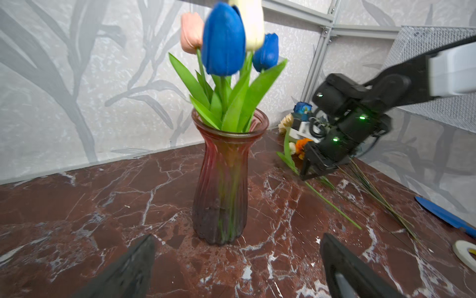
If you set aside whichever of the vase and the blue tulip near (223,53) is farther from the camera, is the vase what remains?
No.

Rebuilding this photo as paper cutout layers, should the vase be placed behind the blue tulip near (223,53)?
Yes.

